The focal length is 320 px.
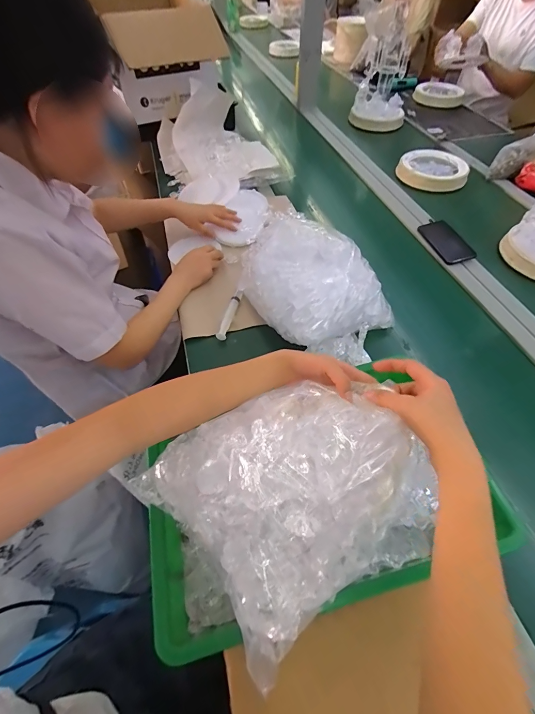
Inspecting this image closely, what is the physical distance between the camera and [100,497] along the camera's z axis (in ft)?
2.684

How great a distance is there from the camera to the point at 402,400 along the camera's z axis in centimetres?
33.5

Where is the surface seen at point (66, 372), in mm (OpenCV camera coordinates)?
(-390, 30, 625)

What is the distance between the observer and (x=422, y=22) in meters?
1.744

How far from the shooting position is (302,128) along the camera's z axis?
1.495 meters

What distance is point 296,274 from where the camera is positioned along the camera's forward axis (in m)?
0.583

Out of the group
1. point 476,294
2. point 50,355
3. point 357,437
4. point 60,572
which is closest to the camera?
point 357,437

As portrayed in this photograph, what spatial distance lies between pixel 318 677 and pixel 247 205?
94.7 cm

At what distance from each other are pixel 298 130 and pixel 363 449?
165.7 cm

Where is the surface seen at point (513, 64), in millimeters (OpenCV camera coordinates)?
(1142, -1358, 1499)

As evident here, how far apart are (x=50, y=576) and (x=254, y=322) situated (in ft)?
2.950

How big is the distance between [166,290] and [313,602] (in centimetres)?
60.3

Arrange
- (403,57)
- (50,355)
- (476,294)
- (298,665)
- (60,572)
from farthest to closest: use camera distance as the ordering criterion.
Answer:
(403,57)
(60,572)
(476,294)
(50,355)
(298,665)

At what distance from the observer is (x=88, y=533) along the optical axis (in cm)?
82.9

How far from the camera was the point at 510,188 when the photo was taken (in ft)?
3.299

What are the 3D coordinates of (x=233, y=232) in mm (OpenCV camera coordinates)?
(-89, -323, 839)

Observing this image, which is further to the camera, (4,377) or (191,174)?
(4,377)

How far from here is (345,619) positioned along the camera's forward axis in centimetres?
38.8

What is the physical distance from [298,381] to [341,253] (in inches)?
12.02

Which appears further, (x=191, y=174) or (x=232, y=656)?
(x=191, y=174)

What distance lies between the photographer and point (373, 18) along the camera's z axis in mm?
1594

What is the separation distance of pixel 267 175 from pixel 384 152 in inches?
29.54

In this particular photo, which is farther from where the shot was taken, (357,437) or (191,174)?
(191,174)
